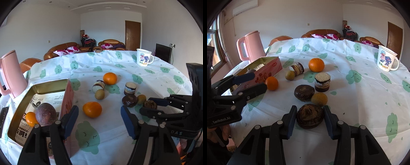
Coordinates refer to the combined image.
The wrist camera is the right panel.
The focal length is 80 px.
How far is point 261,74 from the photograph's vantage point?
0.643ft

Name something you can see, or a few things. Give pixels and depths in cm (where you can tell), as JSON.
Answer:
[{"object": "dark chocolate cake", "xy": [304, 92], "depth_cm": 13.8}, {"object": "pink kettle", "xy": [250, 46], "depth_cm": 33.1}, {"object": "brown wrinkled fruit", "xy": [309, 117], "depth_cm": 9.6}, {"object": "cartoon mug", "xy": [386, 59]}]

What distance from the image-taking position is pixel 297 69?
0.204 meters

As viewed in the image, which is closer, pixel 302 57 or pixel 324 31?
pixel 302 57

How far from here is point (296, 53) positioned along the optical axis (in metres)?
0.375

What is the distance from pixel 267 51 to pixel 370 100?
25.13 inches

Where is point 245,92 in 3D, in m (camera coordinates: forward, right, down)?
(0.082, -0.090, 0.007)

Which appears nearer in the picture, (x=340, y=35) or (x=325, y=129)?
(x=325, y=129)

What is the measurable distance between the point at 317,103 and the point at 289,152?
0.301 feet

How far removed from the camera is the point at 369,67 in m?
0.230

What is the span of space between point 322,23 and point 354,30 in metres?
1.909

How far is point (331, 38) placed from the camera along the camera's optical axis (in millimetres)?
2291

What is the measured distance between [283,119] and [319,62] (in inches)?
6.90

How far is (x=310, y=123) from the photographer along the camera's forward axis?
0.312ft

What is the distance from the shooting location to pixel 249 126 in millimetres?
109

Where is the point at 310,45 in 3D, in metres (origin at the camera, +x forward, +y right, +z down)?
(0.394, 0.005, -0.235)

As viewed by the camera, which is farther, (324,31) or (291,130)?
(324,31)

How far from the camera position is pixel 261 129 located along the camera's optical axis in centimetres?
6.2
